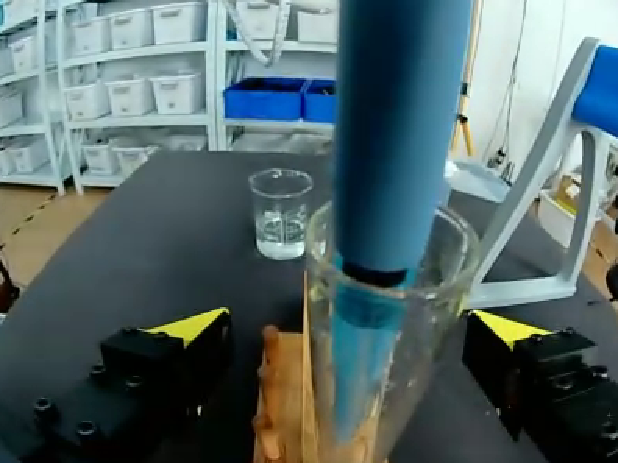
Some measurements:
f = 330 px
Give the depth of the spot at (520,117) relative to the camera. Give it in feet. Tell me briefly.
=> 6.9 ft.
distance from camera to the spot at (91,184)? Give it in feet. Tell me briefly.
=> Looks like 6.5 ft.
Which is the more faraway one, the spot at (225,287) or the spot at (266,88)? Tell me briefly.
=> The farther one is the spot at (266,88).
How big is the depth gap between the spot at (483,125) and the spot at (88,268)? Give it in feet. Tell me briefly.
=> 6.0 ft, approximately.
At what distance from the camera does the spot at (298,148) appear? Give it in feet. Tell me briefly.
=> The spot at (298,148) sits about 6.8 ft away.
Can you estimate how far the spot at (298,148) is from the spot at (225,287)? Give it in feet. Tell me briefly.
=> Approximately 6.0 ft.
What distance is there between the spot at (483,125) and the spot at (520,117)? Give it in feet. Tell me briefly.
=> The distance is about 1.2 ft.
